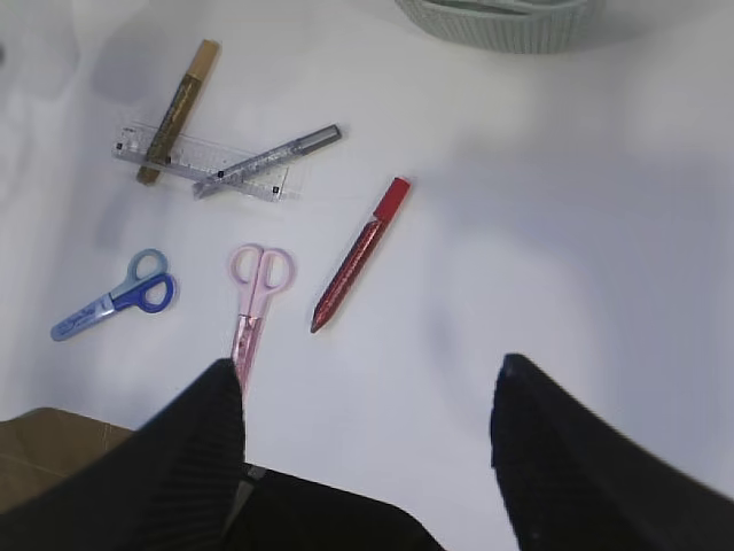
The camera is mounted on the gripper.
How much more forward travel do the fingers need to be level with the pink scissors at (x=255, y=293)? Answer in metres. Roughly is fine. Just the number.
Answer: 0.29
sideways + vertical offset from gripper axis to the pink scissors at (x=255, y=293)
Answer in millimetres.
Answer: left: 80, then down: 137
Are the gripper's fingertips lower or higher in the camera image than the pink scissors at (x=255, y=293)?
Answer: lower
